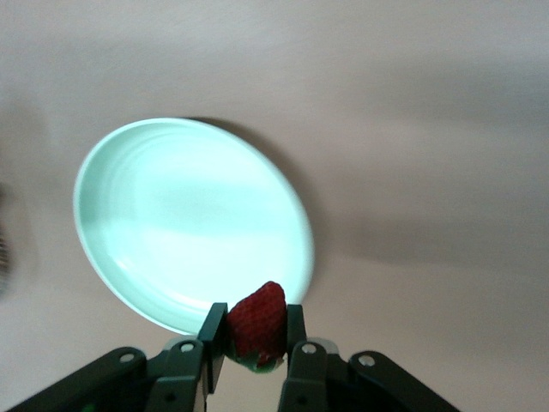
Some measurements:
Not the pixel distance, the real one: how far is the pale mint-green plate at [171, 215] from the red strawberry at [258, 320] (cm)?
About 16.9 centimetres apart.
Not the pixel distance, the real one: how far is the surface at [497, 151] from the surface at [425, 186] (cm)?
About 4.8 centimetres apart.
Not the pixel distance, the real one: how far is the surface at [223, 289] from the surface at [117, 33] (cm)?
About 21.7 centimetres apart.
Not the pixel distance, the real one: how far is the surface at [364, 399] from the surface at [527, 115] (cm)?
About 19.6 centimetres apart.
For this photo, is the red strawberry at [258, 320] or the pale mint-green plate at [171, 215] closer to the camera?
Pretty sure it's the red strawberry.
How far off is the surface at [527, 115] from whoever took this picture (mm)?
200 millimetres, roughly.
